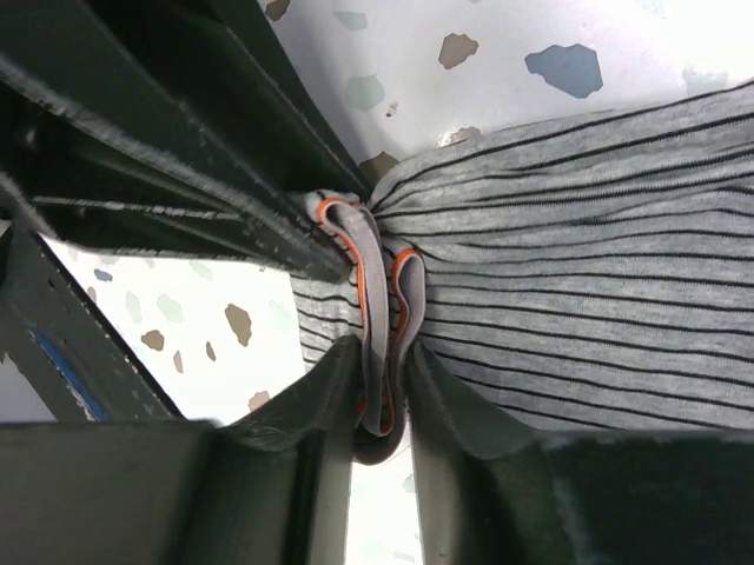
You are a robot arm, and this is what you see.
What is the lateral distance, with direction, from the gripper tips to the grey striped underwear at <582, 241>? No need to be exact.

Right by 5 cm

From this vantage point, how far off is the grey striped underwear at <582, 241>? No need to be exact.

12 cm

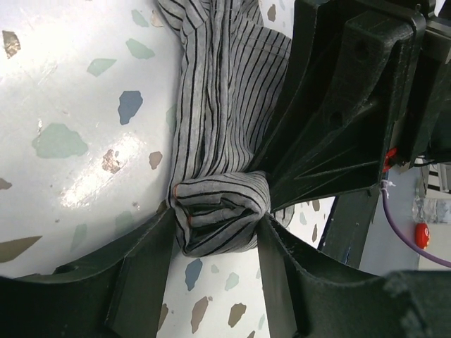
From this vantage point, how far off is the grey striped underwear at <235, 59>? No need to be exact.

18 cm

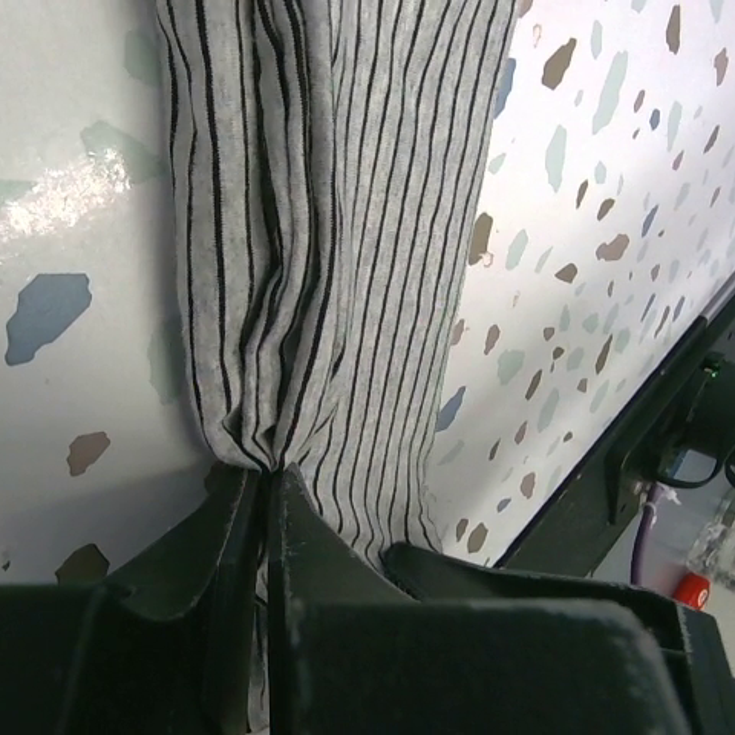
From this vantage point, how far off is the striped cloth at <329, 121>? No need to be exact.

12 cm

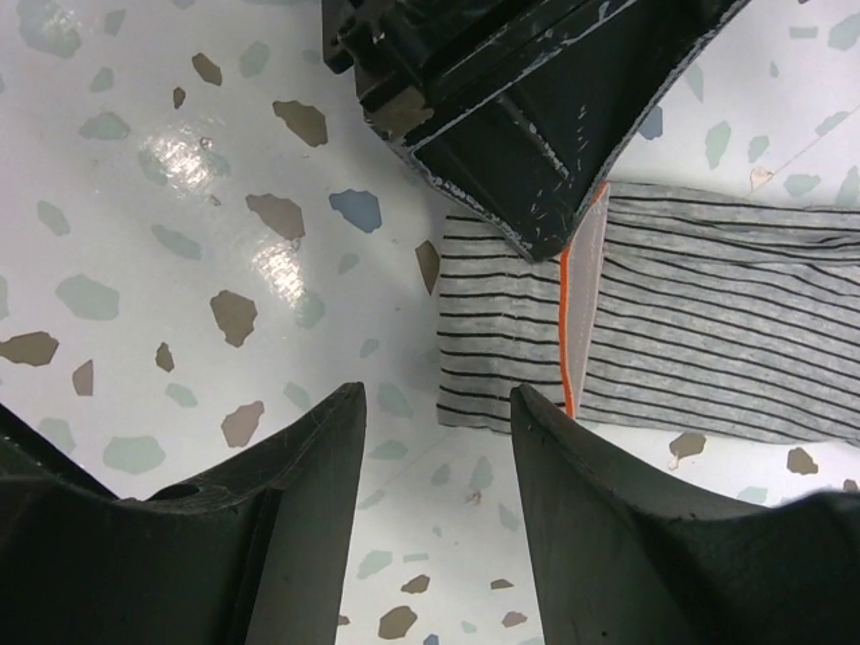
From this vantage point, how far off is the grey striped underwear at <723, 332>? No need to be exact.

21 cm

